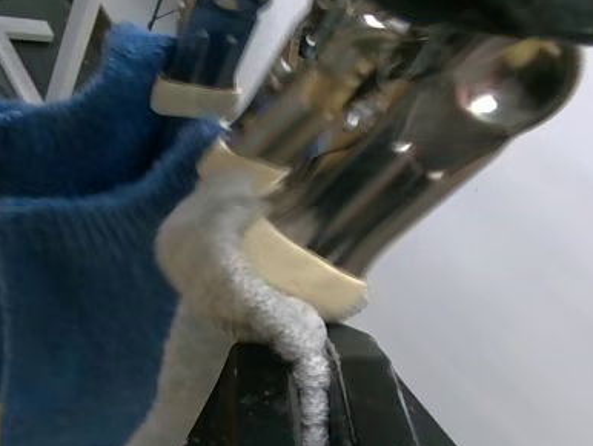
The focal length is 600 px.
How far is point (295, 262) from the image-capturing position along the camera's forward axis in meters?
0.08

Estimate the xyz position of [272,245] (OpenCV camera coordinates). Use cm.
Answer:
(-0.3, 0.3, 8.1)

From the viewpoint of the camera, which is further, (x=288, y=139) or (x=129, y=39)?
(x=129, y=39)

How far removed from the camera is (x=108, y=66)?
0.14 m

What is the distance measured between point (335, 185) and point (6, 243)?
0.10 m

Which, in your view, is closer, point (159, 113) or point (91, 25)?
point (159, 113)

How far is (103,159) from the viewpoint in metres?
0.15

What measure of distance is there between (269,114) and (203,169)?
0.53 inches

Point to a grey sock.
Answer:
(212,372)

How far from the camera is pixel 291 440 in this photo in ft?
0.21

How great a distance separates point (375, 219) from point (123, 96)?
3.29 inches

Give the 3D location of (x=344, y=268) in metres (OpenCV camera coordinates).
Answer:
(0.007, 0.006, 0.085)

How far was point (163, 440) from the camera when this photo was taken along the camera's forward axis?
8.4cm

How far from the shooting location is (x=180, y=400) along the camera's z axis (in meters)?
0.08

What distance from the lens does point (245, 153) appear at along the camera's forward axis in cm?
9.1

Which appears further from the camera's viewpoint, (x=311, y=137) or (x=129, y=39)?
(x=129, y=39)

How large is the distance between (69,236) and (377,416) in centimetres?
10.2

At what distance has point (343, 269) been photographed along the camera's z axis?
84mm
